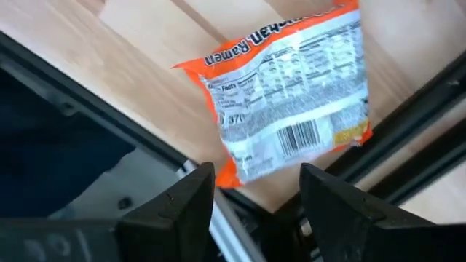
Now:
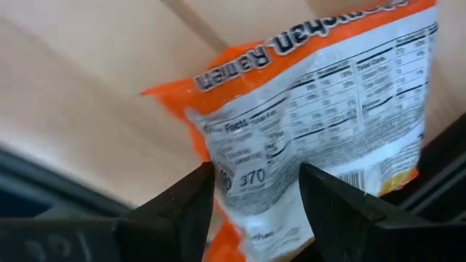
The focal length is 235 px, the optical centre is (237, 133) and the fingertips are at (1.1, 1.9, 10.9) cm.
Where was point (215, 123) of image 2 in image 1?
[216, 85]
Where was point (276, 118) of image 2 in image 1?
[253, 83]
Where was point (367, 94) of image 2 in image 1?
[309, 67]
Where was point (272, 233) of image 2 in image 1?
[251, 158]
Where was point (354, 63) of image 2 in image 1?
[298, 48]
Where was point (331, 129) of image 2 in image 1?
[288, 89]
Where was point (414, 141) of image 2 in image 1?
[357, 103]
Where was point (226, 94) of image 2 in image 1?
[223, 68]
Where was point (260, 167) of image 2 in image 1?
[241, 112]
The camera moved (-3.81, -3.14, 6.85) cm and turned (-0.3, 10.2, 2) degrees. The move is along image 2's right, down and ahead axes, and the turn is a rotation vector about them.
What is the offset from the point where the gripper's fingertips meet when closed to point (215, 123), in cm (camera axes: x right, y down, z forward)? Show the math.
Same point in image 1: (216, 85)
Lens distortion: small
Corrected for the turn = (216, 85) rotated by (0.3, -10.2, -2) degrees = (171, 84)
Shift in x = 171 - 215 = -44 px
Pixels from centre = 171 - 237 = -66 px
Depth = (focal length * move right - pixels from centre * move ahead) / shift = (235 * (-3.81) - (-66) * 6.85) / (-44) = (-895.35 - (-452.1)) / (-44) = -443.25 / (-44) = 10.1 cm
Right of the camera = (x - centre x) * depth / focal length = (215 - 237) * 10.1 / 235 = -0.9 cm
Down from the camera = (y - centre y) * depth / focal length = (123 - 133) * 10.1 / 235 = -0.4 cm
Offset = (right, down, depth) - fingertips = (-0.9, -0.4, 10.1) - (1.1, 1.9, 10.9) = (-2.0, -2.3, -0.8) cm
Between the fingers? no
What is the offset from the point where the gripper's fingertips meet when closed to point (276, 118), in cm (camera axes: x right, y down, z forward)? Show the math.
Same point in image 1: (253, 83)
Lens distortion: small
Corrected for the turn = (253, 83) rotated by (0.3, -10.2, -2) degrees = (209, 82)
Shift in x = 209 - 276 = -67 px
Pixels from centre = 209 - 237 = -28 px
Depth = (focal length * move right - pixels from centre * move ahead) / shift = (235 * (-3.81) - (-28) * 6.85) / (-67) = (-895.35 - (-191.8)) / (-67) = -703.55 / (-67) = 10.5 cm
Right of the camera = (x - centre x) * depth / focal length = (276 - 237) * 10.5 / 235 = 1.7 cm
Down from the camera = (y - centre y) * depth / focal length = (118 - 133) * 10.5 / 235 = -0.7 cm
Offset = (right, down, depth) - fingertips = (1.7, -0.7, 10.5) - (1.1, 1.9, 10.9) = (0.6, -2.6, -0.4) cm
Between the fingers? no
